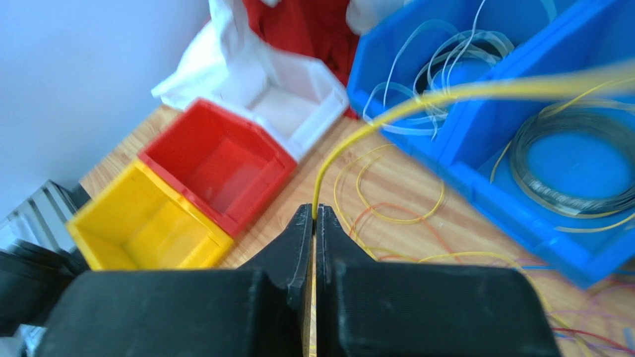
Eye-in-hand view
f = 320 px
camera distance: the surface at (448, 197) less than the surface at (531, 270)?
No

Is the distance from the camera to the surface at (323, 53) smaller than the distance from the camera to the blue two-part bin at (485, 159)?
No

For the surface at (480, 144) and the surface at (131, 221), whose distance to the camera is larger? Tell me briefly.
That's the surface at (131, 221).

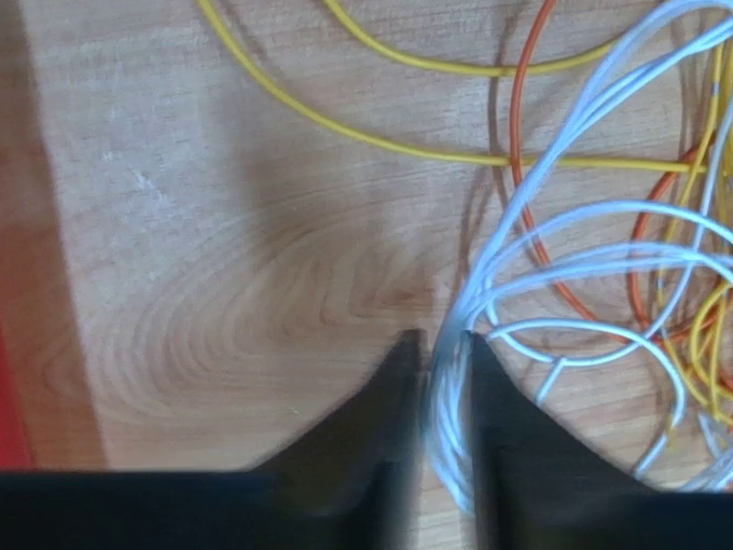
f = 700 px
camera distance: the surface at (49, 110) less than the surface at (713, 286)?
Yes

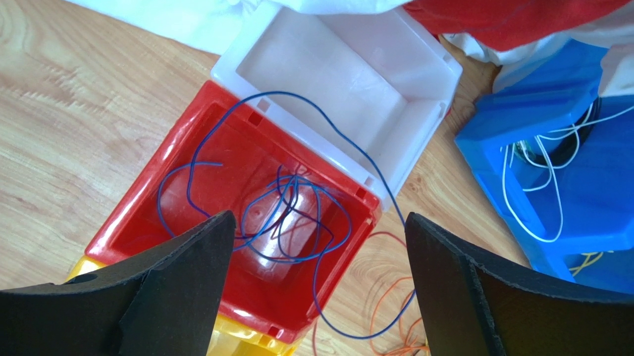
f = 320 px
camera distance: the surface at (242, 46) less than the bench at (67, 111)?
Yes

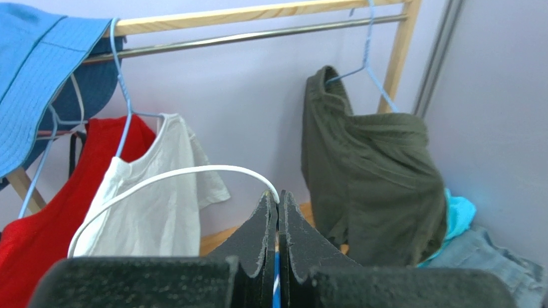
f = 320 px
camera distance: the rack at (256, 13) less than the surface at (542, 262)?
Yes

